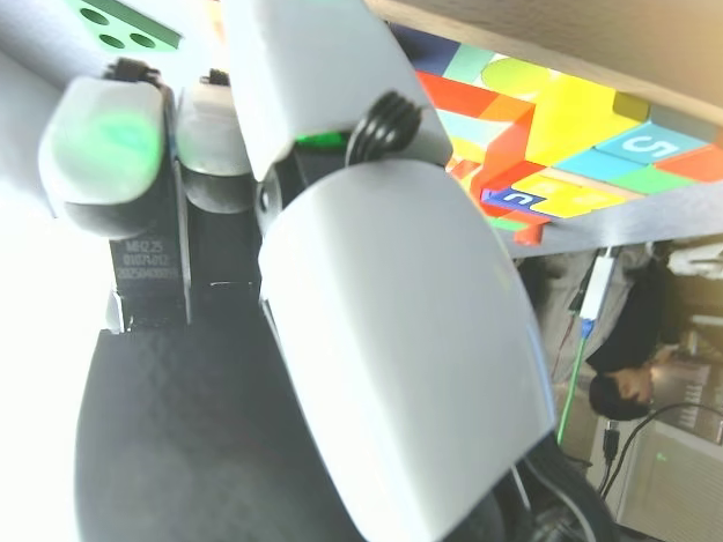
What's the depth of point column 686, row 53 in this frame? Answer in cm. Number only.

12.1

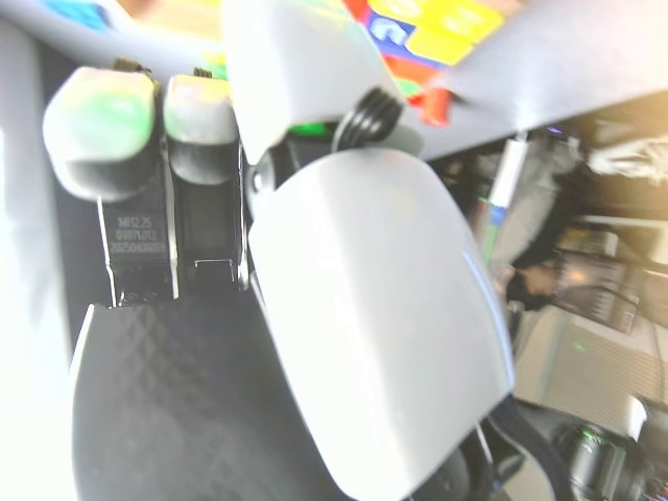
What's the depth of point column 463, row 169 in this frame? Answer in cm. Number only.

141.3

